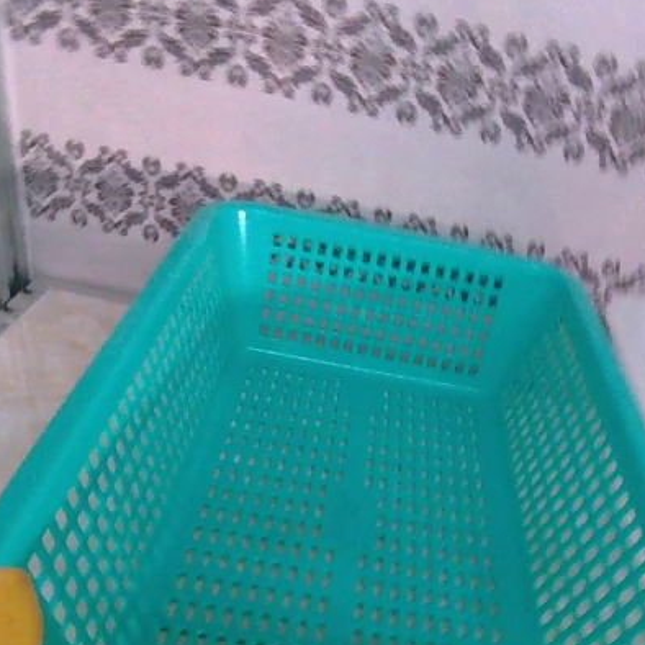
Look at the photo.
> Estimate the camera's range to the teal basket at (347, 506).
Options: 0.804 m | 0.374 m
0.374 m
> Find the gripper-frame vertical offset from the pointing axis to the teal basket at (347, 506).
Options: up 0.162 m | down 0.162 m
down 0.162 m
